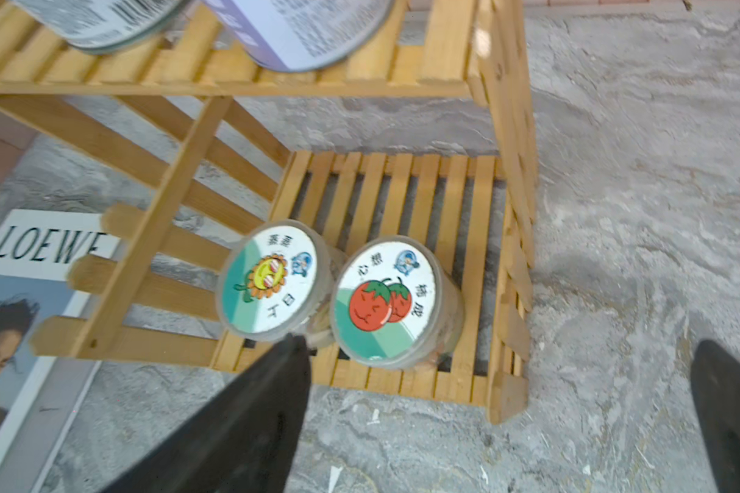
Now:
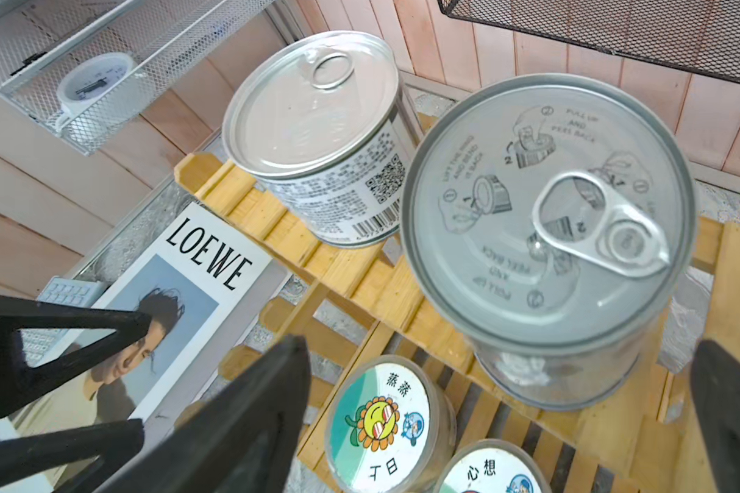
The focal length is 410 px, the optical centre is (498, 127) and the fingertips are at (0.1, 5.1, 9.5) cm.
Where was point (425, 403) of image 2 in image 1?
[309, 243]
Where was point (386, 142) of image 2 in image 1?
out of view
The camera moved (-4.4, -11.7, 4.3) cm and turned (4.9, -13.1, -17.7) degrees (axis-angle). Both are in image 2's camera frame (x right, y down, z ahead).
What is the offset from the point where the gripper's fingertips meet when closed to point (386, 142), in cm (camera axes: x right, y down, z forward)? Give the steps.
In image 1: out of view, so can't triangulate
Estimated depth ≈ 16.3 cm
Right of the camera = (x − centre x) × depth ÷ focal length = (386 − 498) × 16.3 ÷ 410 = -4.5 cm
Down from the camera = (y − centre y) × depth ÷ focal length = (142 − 127) × 16.3 ÷ 410 = 0.6 cm
Offset = (right, down, depth) − fingertips = (-4.5, 0.6, 16.3) − (0.1, 5.1, 9.5) = (-4.6, -4.5, 6.8) cm
Is that point where the fingertips would close? no
